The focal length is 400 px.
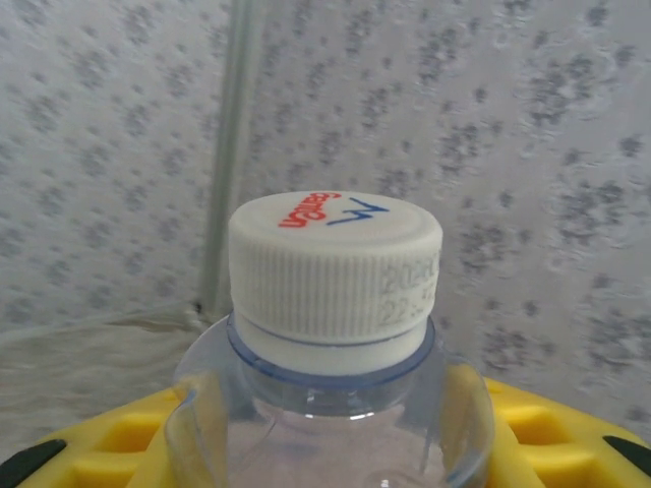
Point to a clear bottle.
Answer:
[331, 305]

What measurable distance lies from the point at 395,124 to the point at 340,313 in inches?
14.21

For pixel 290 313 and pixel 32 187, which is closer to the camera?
pixel 290 313

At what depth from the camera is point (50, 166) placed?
557 mm

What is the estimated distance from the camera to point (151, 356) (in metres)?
0.667

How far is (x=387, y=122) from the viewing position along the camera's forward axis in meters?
0.403

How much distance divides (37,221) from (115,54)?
0.271 metres

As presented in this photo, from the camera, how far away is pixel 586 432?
0.063m

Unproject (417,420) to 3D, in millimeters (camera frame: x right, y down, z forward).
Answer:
(16, 31, 70)

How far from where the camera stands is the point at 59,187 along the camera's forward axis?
0.579 metres

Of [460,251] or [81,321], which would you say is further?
[81,321]

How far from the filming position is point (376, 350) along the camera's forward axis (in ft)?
0.225

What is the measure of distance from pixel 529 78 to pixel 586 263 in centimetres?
13.8

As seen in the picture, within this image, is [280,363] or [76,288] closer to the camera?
[280,363]

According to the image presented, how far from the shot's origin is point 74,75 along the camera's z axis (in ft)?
1.706

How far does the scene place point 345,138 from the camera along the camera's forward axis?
0.458m

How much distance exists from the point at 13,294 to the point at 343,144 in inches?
22.49

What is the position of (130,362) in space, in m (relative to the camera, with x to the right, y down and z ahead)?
(-0.322, 0.194, 0.648)
